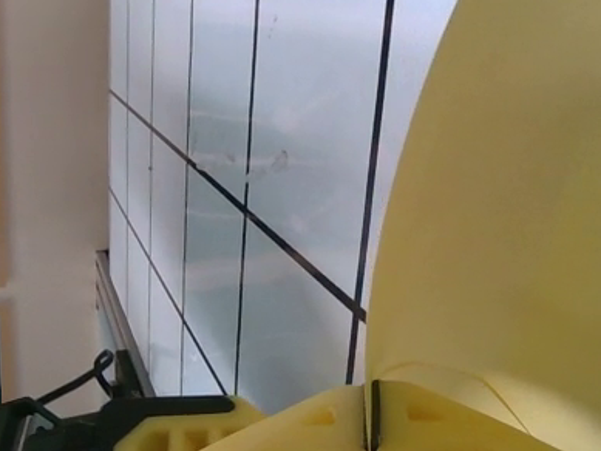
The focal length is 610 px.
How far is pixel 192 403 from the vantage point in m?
0.193

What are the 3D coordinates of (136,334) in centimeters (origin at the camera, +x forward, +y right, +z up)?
(55.0, -14.1, -9.4)

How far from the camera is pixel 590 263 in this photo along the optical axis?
100 millimetres

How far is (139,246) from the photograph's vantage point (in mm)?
510

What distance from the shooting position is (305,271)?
8.50 inches

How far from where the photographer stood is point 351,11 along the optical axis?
0.174 meters

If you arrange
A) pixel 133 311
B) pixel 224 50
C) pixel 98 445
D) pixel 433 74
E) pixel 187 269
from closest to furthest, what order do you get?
pixel 433 74 → pixel 98 445 → pixel 224 50 → pixel 187 269 → pixel 133 311

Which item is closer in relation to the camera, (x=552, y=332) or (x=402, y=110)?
(x=552, y=332)

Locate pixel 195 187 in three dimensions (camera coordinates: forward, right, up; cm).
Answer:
(34.1, -5.7, 2.1)

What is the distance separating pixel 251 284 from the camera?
26.8cm

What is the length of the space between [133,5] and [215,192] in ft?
0.825

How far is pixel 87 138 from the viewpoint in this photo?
0.727 m

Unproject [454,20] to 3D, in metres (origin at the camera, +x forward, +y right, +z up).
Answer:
(0.125, 0.033, 0.044)

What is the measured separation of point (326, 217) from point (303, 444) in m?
0.127

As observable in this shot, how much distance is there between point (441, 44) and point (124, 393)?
1.649ft

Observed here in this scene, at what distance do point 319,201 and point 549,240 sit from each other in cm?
10.3

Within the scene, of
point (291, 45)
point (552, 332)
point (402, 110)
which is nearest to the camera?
point (552, 332)

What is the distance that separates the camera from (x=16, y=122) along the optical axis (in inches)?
27.40

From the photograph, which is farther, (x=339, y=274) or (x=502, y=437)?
(x=339, y=274)

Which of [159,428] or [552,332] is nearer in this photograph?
[552,332]

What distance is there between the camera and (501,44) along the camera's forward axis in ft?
0.354

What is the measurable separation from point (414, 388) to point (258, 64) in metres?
0.183

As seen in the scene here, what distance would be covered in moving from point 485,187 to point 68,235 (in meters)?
0.716
